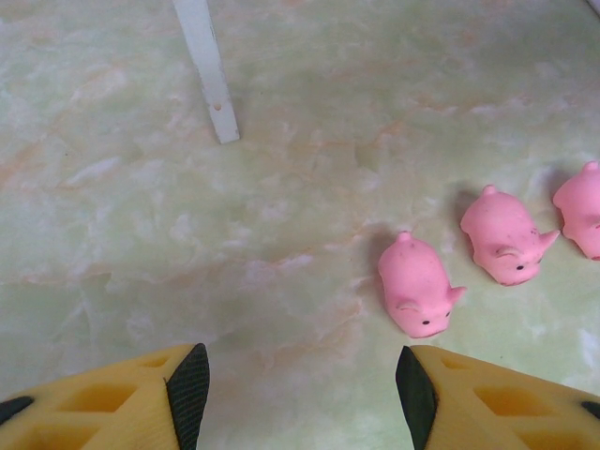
Question: I'm about to grab the pink pig at (422, 297). How wide is it? Answer in centimetres. Round it.
Answer: About 4 cm.

Question: How far is the pink pig at (422, 297) from where the picture was taken? Answer in centimetres. Round it.
Answer: It's about 16 cm away.

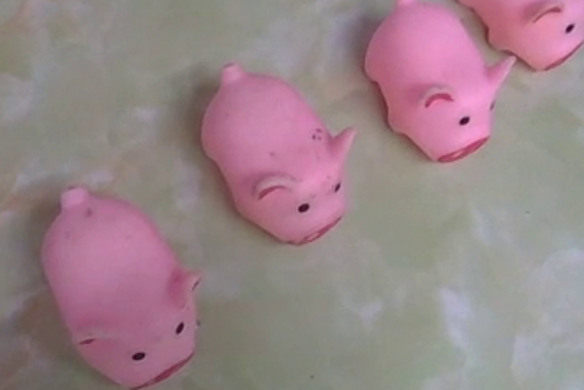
Question: How far is the pink pig at (122, 286) from where the picture was taken? Answer in centimetres. Round it.
Answer: It's about 16 cm away.

